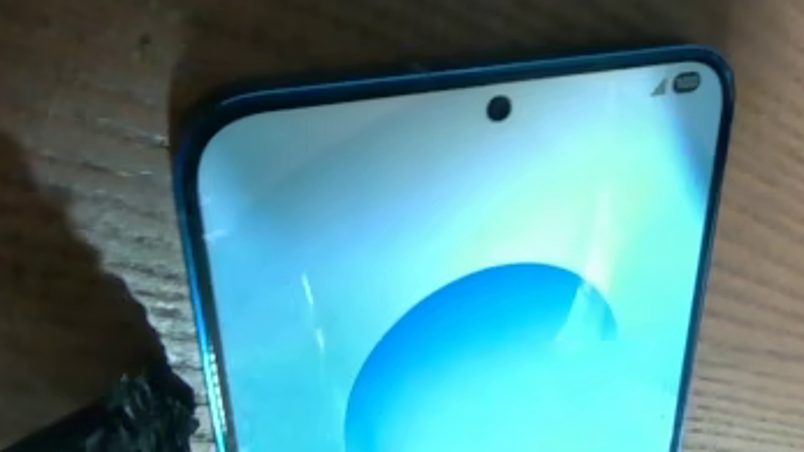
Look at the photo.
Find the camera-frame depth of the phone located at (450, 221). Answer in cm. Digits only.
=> 9.5
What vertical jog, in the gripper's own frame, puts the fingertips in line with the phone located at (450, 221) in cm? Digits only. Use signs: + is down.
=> -2.4
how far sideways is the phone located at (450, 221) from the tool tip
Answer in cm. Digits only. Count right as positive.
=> -0.5
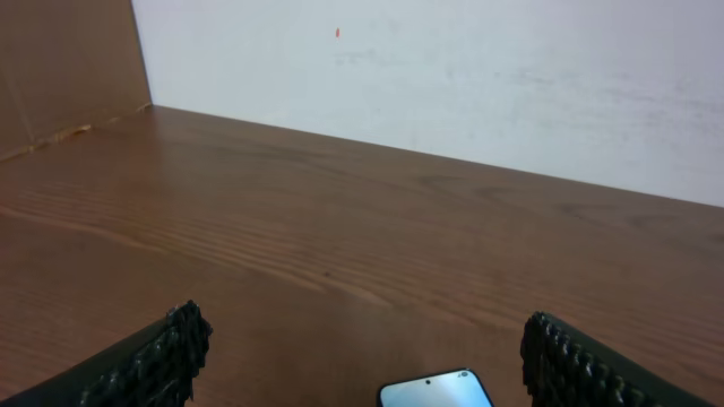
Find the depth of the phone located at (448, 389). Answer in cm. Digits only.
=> 24.8
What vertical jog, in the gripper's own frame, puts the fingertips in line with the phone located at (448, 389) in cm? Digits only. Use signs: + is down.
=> +15.0
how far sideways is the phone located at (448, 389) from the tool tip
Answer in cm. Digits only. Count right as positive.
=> +5.7
